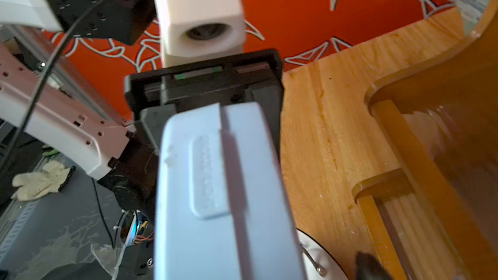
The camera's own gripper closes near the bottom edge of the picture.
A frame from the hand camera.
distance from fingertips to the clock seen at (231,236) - 0.023m.
